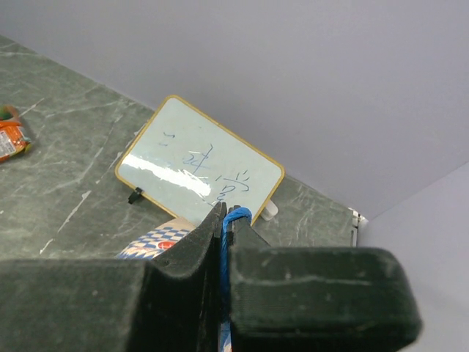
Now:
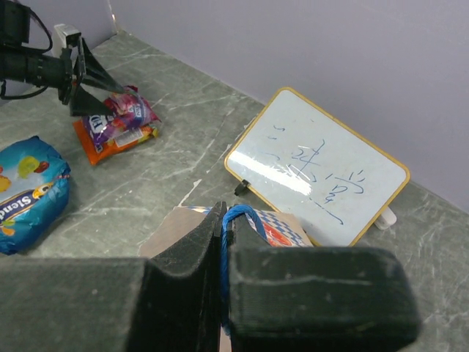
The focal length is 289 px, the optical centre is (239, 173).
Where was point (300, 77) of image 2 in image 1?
[187, 85]
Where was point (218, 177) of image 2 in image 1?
[109, 186]
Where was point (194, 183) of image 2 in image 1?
[83, 195]
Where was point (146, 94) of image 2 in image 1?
[15, 99]
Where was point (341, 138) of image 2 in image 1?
[227, 142]
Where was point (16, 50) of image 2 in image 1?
out of view
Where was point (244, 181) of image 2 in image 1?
[137, 189]
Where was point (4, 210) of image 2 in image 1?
out of view
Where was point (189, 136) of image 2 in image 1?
[73, 145]
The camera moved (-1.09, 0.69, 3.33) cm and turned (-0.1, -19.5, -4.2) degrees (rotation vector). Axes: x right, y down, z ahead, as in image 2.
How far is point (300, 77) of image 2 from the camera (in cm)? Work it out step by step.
Match in image 1: (187, 85)
Lens distortion: small
Without the rotation = (187, 85) rotated by (0.1, 19.5, 4.2) degrees = (293, 84)
Disparity in x = 293 - 300 = -7 px, too small to triangulate
Depth by eye ~ 63.4 cm
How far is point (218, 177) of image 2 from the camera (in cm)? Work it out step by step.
Match in image 1: (109, 186)
Lens distortion: small
Without the rotation = (109, 186) rotated by (0.1, 19.5, 4.2) degrees = (215, 179)
Disparity in x = 215 - 218 = -3 px, too small to triangulate
Depth by eye ~ 62.4 cm
